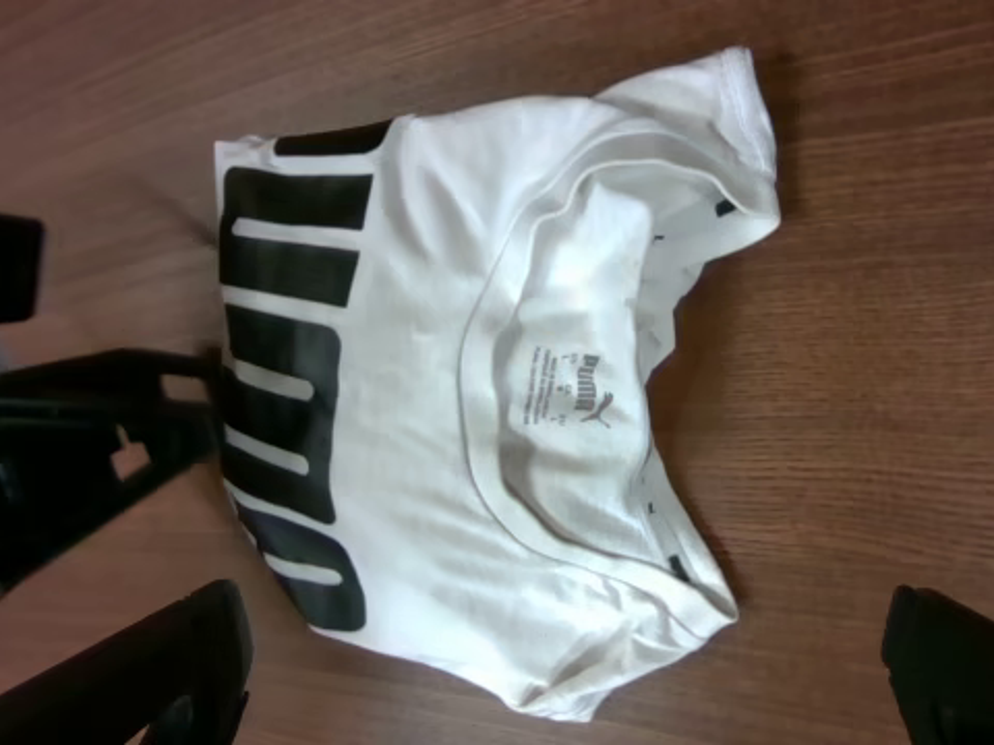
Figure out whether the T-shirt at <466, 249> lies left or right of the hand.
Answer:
Left
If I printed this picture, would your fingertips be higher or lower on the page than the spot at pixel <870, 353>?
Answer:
Lower
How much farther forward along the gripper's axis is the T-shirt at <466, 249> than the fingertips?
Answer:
Roughly 16.5 cm
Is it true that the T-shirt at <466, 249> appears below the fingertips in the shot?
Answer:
No
